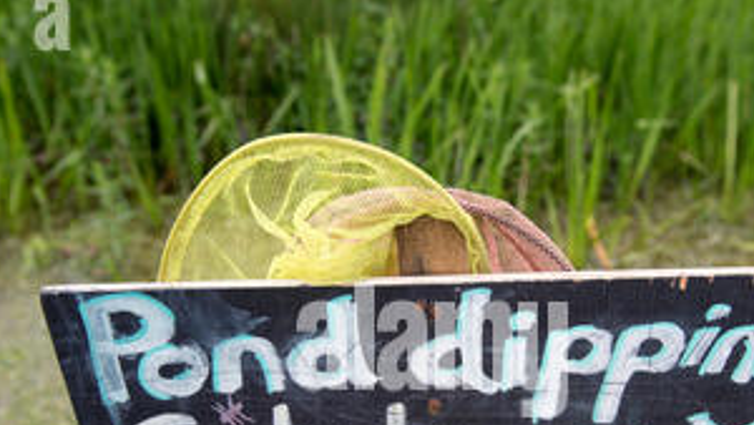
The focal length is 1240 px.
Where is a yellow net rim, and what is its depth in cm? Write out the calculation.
Position in the image: (292, 142)
Edge pixels: (187, 199), (446, 189)
Apparent size = √((446 - 187)² + (199 - 189)²) = 259 px
True size ≈ 21.9 cm
Distance = focal length · true size / apparent size = 1240 · 21.9 / 259 = 104.8 cm
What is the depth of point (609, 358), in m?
0.994
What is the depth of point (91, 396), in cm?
101.5
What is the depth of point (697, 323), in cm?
97.6
